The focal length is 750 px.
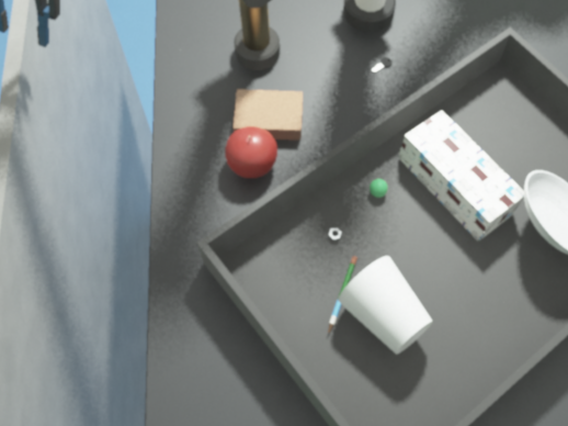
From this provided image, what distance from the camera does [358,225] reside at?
3.606ft

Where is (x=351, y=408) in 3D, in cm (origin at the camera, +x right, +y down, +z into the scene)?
(8.9, 25.6, 99.0)

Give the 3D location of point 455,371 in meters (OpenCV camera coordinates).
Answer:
(0.232, 0.214, 1.006)

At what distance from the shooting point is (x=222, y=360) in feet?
3.362

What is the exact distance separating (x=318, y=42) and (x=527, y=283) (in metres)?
0.521

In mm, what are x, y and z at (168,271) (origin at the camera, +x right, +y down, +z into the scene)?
(-163, 83, 1080)

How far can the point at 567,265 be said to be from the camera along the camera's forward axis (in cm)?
106.5

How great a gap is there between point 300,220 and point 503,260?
0.989ft

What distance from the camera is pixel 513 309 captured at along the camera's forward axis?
1.040 metres

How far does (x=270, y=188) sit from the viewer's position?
1.131 meters

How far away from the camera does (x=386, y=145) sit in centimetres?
115.5

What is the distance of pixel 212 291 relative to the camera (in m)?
1.066

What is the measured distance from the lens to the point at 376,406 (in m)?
0.990

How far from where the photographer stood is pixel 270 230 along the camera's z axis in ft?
3.608
